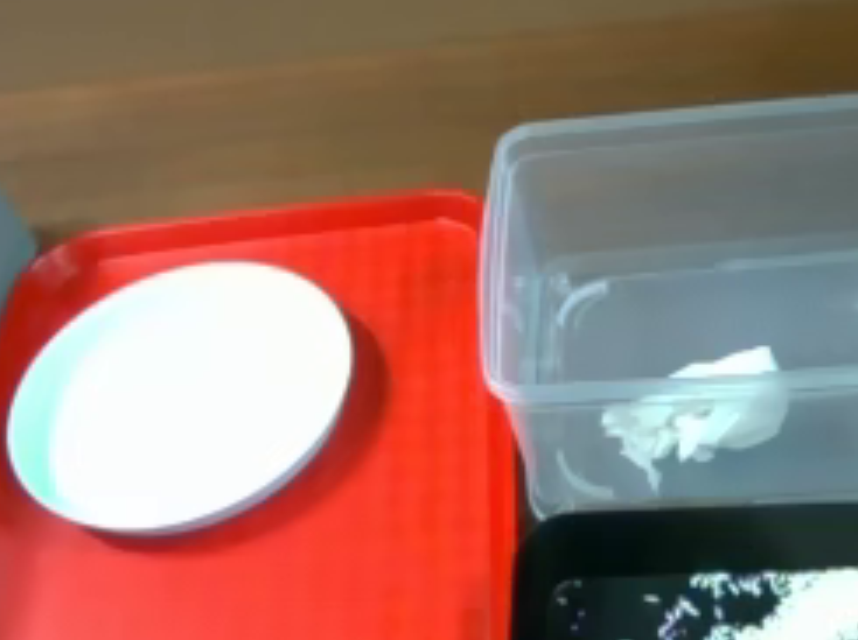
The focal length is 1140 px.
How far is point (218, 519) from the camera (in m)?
0.562
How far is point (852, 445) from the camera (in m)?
0.512
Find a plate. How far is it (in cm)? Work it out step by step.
Position in the image: (176, 400)
Edges: (22, 480), (345, 318)
Size in pixels = √((345 − 22)² + (480 − 318)²) = 361 px
True size ≈ 18.3 cm
Distance from the camera = focal length × true size ÷ size in pixels = 1140 × 18.3 ÷ 361 = 57.8 cm
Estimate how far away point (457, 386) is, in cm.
60.1
